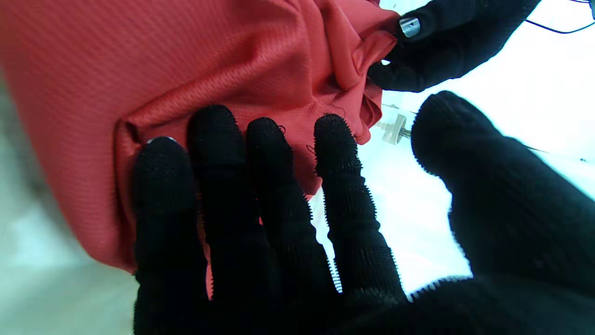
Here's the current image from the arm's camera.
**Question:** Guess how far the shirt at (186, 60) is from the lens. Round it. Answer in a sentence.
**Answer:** I'd say 9 cm.

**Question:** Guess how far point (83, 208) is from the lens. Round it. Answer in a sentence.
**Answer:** I'd say 8 cm.

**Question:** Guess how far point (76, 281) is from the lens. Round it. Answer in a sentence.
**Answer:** I'd say 10 cm.

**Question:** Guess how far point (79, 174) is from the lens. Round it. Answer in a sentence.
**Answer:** I'd say 8 cm.

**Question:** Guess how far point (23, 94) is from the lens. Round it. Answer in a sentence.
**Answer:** I'd say 6 cm.

